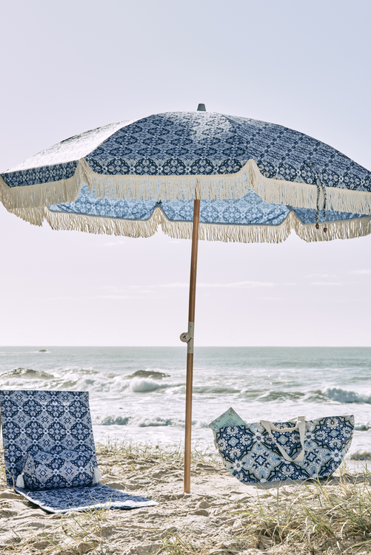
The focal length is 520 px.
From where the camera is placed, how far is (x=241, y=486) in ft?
11.4

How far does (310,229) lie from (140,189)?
6.22 feet

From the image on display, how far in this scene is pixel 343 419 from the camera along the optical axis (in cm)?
374

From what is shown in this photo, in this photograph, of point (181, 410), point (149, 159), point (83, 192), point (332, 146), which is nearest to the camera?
point (149, 159)

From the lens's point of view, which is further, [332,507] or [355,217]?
[355,217]

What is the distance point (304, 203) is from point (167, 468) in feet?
8.28

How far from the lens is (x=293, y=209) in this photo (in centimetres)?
407

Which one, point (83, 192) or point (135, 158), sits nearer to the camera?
point (135, 158)

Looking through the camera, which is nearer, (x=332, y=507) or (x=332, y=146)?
(x=332, y=507)

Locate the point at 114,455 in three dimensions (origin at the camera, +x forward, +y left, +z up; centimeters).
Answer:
(466, 64, -161)

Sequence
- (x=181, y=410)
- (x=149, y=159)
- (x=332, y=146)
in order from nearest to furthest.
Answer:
(x=149, y=159)
(x=332, y=146)
(x=181, y=410)

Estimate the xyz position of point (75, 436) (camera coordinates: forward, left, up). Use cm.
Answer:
(364, 78, -112)

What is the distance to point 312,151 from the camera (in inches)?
116

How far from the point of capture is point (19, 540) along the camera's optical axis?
240cm

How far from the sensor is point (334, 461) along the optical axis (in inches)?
144

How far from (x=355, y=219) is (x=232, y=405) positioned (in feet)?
44.2

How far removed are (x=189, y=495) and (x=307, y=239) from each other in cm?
211

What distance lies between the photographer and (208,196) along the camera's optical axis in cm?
260

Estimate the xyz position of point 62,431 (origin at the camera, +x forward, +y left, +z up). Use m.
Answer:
(3.61, 0.86, -1.08)

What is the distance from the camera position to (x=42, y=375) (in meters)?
24.5

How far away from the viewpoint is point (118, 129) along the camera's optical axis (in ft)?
9.19

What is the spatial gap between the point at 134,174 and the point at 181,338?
3.76 ft

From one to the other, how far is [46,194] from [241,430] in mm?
2059
